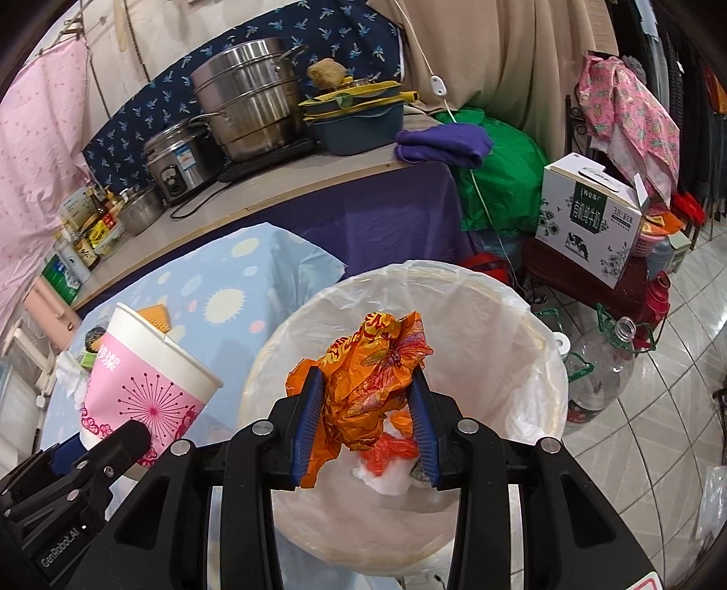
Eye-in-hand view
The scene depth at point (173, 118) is 705 millimetres.
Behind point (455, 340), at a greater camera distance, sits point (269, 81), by 210 millimetres.
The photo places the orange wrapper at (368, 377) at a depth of 106 millimetres.
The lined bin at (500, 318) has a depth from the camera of 218 millimetres.
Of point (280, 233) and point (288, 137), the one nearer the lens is point (280, 233).
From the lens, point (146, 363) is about 107 millimetres away.
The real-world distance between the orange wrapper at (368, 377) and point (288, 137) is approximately 724 millimetres.
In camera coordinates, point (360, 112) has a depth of 457 millimetres.
